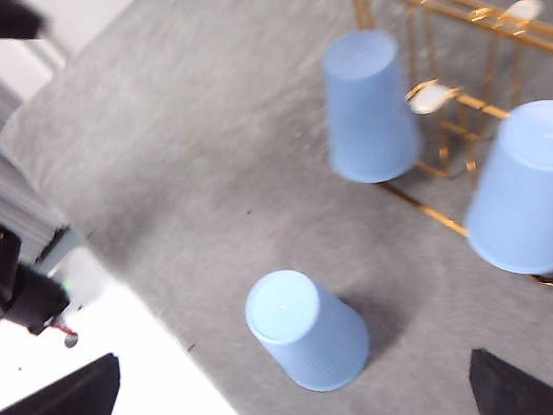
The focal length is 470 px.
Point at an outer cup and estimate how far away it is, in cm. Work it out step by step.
Position in the image: (310, 332)
Edge pixels: (276, 359), (337, 298)
Apparent size = √((337 − 276)² + (359 − 298)²) = 86 px
Actual size ≈ 6.5 cm
Distance from the camera = focal length × actual size / apparent size = 470 × 6.5 / 86 = 35.5 cm
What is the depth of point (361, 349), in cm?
40.3
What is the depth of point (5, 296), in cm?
47.0
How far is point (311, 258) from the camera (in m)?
0.474
